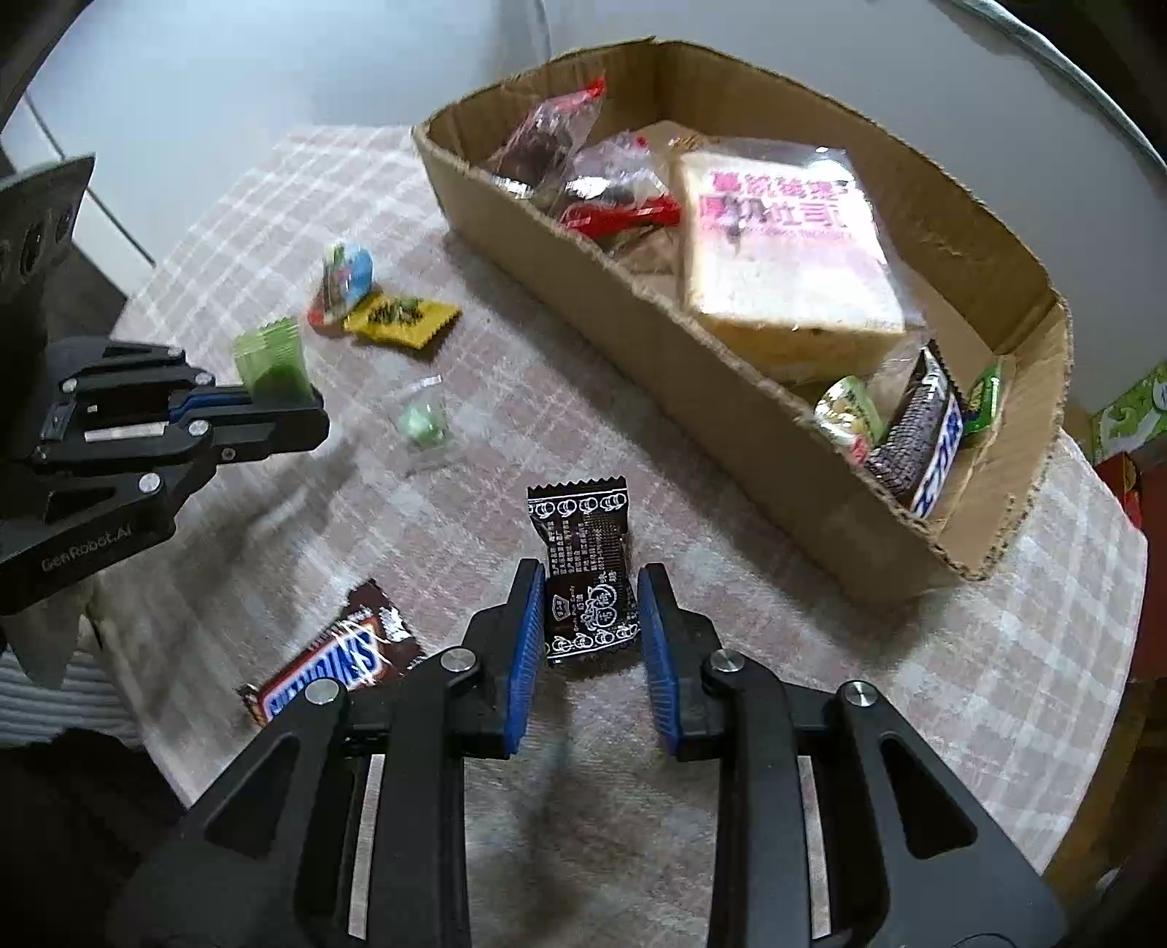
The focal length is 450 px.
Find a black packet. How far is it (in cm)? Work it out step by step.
Location: (588, 577)
Endpoints: (576, 482), (597, 654)
Span in the image = sqrt((597 - 576)^2 + (654 - 482)^2) = 173 px
Actual span ≈ 4.8 cm
Distance from the camera = focal length * actual span / span in the image = 450 * 4.8 / 173 = 12.5 cm
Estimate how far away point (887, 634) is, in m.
0.124
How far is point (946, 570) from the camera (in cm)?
7.3
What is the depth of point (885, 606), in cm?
12.7
